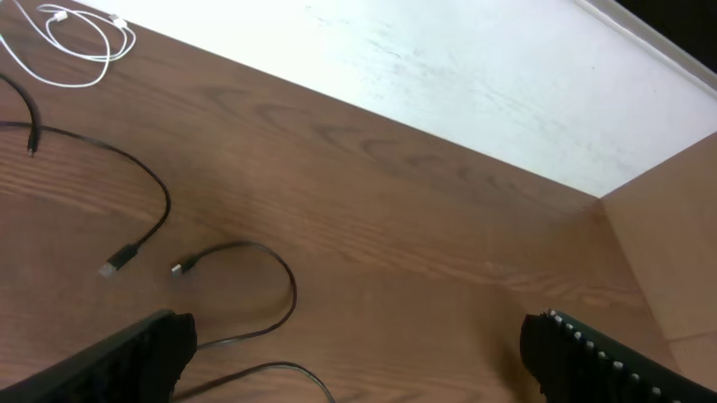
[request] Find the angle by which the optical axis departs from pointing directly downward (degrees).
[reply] about 42°
